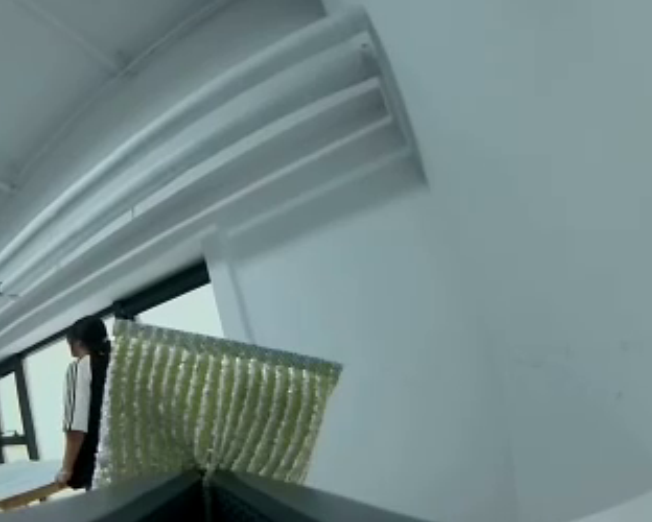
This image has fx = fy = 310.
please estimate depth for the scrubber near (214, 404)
Roughly 0.10 m.
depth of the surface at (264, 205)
Depth: 1.46 m.
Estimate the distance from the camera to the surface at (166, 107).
It's 1.57 m away.
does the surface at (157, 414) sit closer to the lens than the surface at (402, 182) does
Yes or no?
Yes
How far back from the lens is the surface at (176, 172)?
Estimated at 1.28 m.
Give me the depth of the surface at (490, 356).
Estimated at 1.16 m.
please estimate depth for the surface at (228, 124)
The surface at (228, 124) sits about 1.18 m away.
